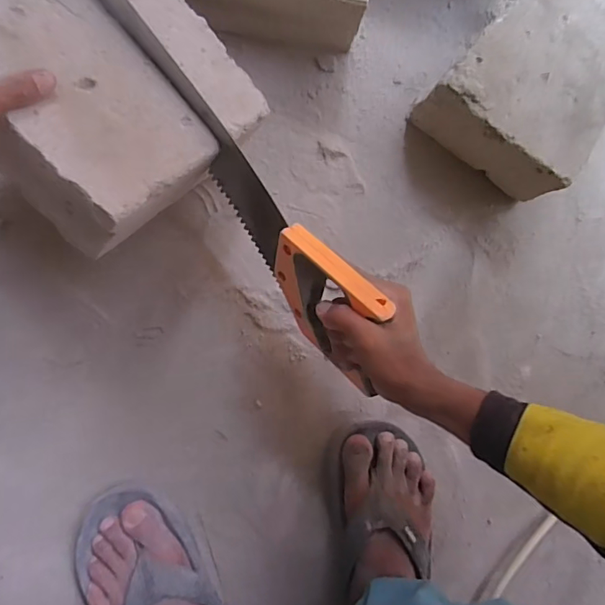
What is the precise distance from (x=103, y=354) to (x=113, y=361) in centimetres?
1.2

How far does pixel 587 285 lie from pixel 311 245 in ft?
1.265

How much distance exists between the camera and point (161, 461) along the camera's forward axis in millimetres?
535

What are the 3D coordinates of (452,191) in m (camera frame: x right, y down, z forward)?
(0.178, -0.133, 0.557)

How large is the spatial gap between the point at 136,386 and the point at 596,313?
547 millimetres

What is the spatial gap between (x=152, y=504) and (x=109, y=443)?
80mm

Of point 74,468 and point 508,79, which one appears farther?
point 74,468

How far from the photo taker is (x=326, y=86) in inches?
21.24

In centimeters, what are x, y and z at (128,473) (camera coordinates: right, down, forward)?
(-18.2, 17.9, 53.0)

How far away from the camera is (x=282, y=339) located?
542mm

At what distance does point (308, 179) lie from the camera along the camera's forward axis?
539 millimetres

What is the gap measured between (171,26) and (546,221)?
0.466m

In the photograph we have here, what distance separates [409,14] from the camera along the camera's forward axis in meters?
0.547

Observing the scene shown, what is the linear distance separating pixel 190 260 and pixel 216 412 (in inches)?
6.67

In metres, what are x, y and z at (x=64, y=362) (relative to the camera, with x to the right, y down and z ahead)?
(-0.249, 0.060, 0.521)

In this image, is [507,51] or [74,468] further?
[74,468]

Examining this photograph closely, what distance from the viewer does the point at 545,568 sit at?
58.8 cm

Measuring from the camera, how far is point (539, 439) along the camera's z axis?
0.348 metres

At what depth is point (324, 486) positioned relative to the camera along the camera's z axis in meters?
0.544

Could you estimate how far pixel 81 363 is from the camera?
0.523 meters
